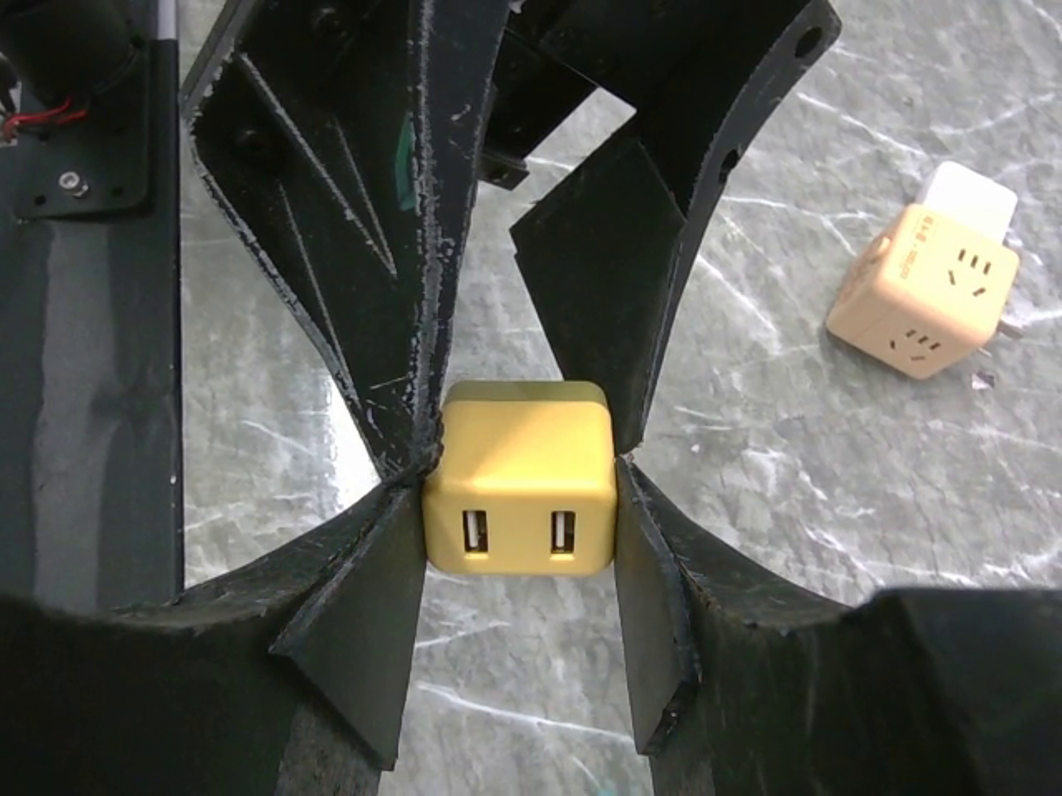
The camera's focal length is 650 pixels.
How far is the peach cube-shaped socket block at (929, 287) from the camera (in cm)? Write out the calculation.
Actual size ≈ 7.2 cm
Edge pixels: (891, 364), (961, 224)
Apparent size = sqrt((961 - 891)^2 + (364 - 224)^2) = 157 px
Depth = focal length * actual size / apparent size = 650 * 7.2 / 157 = 29.8 cm
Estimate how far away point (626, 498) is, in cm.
11.9
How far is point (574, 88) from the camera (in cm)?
17.0
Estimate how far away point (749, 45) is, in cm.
14.9
